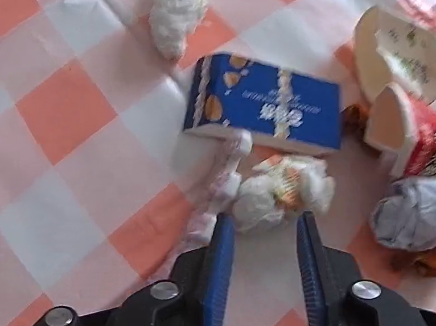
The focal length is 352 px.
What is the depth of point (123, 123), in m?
0.214
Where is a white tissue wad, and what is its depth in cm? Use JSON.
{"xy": [179, 13], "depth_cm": 22.4}
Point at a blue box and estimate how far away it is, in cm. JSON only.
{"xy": [267, 109], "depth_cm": 22.8}
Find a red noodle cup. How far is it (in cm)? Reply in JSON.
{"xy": [426, 138], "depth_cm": 21.1}
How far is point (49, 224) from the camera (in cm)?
18.0
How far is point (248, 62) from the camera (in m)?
0.236
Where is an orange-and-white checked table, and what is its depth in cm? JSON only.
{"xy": [45, 115], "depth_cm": 19.9}
